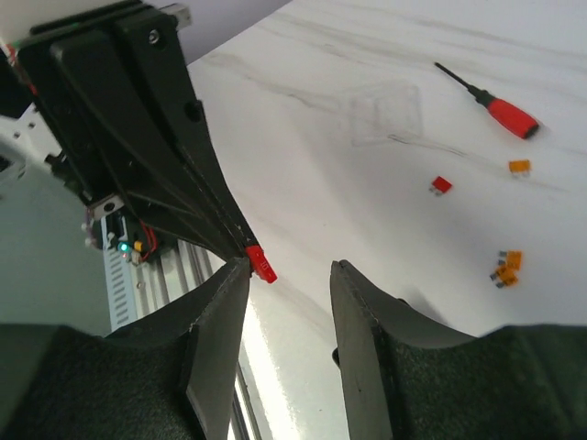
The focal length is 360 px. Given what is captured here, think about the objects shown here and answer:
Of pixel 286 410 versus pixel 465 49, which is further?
pixel 465 49

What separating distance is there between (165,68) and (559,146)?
0.40 metres

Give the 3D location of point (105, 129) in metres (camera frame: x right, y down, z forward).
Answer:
(-0.088, -0.043, 0.164)

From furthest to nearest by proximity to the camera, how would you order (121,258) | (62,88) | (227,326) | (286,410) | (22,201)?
(22,201)
(121,258)
(286,410)
(62,88)
(227,326)

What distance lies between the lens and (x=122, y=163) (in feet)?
0.59

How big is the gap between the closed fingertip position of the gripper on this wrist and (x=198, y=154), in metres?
0.07

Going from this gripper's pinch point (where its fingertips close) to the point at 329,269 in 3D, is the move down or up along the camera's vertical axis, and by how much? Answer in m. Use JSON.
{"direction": "down", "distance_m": 0.034}

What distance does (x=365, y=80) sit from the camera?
1.659ft

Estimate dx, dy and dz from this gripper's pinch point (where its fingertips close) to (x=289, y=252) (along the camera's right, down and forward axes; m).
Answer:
(-0.002, 0.018, 0.279)

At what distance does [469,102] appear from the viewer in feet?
1.42

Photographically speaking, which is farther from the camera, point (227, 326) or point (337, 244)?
point (337, 244)

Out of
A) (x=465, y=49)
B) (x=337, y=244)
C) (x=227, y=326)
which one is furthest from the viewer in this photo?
(x=465, y=49)

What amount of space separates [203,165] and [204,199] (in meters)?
0.02

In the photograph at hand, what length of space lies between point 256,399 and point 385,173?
0.945 ft

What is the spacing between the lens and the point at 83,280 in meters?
0.52

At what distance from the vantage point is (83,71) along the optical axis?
14.0 centimetres

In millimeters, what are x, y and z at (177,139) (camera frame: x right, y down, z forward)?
(-55, -38, 166)

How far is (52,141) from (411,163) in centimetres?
40.7

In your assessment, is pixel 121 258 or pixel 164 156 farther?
pixel 121 258

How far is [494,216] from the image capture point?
1.196ft

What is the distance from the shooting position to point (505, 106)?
39.1cm

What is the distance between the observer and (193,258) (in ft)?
1.55

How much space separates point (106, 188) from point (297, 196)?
0.929 feet

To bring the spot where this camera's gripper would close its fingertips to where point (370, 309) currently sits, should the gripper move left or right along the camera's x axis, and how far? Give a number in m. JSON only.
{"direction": "right", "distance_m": 0.024}

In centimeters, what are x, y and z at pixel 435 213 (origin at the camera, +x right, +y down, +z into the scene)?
(15.0, -1.0, 38.8)

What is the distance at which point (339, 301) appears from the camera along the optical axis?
12.0 cm

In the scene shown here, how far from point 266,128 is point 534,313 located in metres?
0.40
